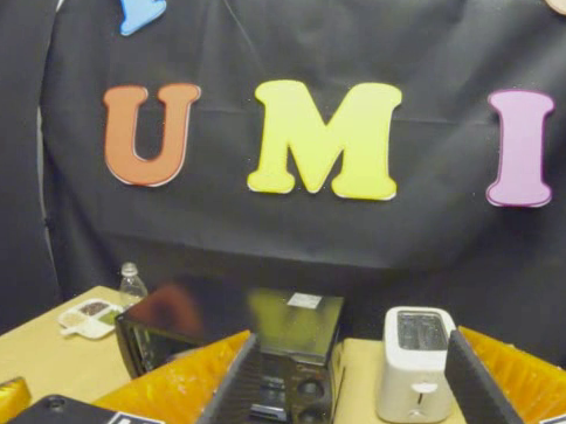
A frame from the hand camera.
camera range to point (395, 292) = 81.2 centimetres
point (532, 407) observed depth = 7.1 centimetres
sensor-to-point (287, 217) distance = 87.3 centimetres
